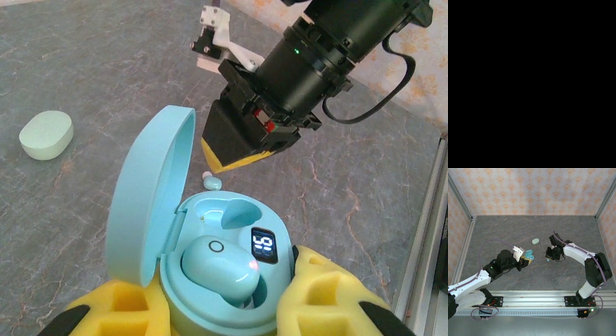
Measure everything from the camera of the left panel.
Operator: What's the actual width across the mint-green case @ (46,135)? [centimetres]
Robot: 5.9
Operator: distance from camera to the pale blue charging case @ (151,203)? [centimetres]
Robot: 5.9
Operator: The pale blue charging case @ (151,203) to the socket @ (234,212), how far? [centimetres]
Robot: 5.5
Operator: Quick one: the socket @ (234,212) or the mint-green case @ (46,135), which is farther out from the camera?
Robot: mint-green case
